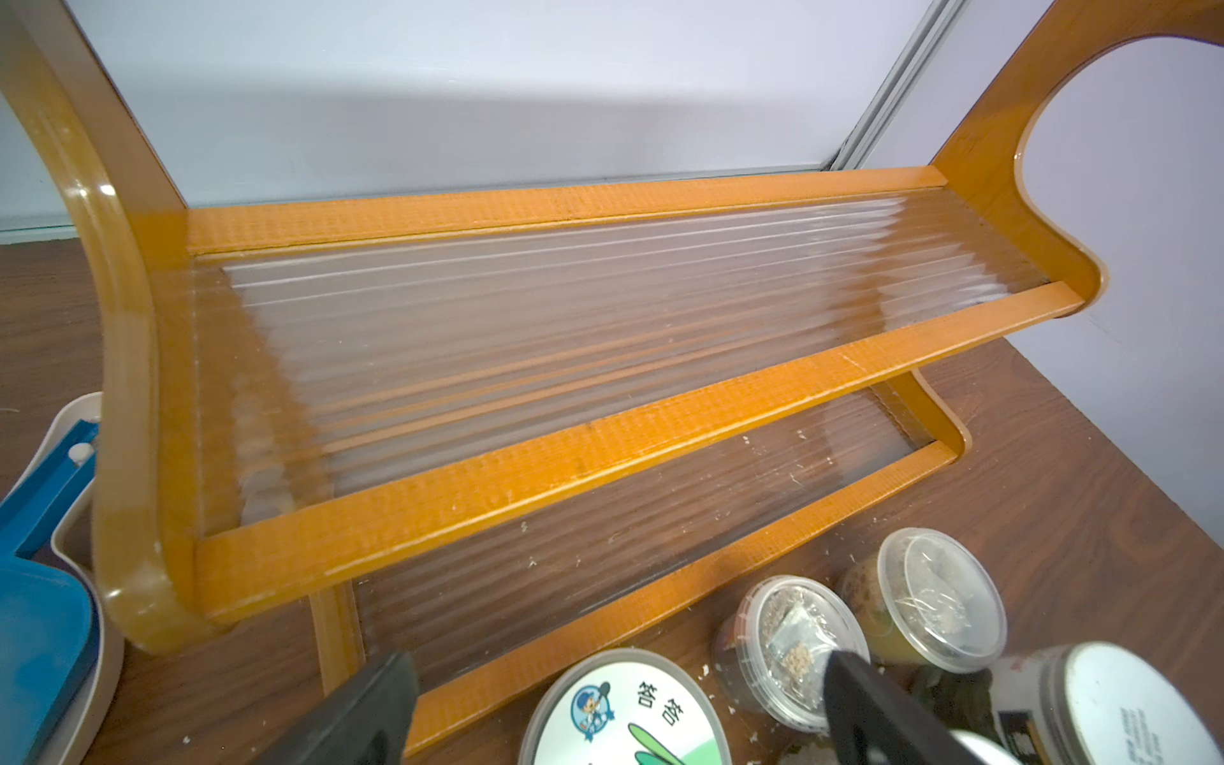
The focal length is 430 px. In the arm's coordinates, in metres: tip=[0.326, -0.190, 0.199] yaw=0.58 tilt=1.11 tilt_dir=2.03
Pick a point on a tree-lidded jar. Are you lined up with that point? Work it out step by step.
Tree-lidded jar: pixel (624, 723)
Going straight down, the gripper lands at: (558, 688)
Offset right in the picture ≈ 0.027 m
Offset up in the picture ≈ -0.010 m
Picture right, in the arm's axes = (cos(yaw), sin(yaw)) = (cos(0.58), sin(0.58)) = (0.836, 0.548)
Picture up, in the arm's axes = (-sin(yaw), cos(yaw)) = (-0.548, 0.836)
Move = offset right × picture right + offset up × picture up = 0.027 × (0.836, 0.548) + (-0.010) × (-0.548, 0.836) = (0.028, 0.006) m
Target = tip + move = (0.326, -0.190) + (0.028, 0.006) = (0.354, -0.184) m
Distance to move = √(0.028² + 0.006²) = 0.029 m
Lined up (within 0.02 m)? 0.029 ≥ 0.02, so no
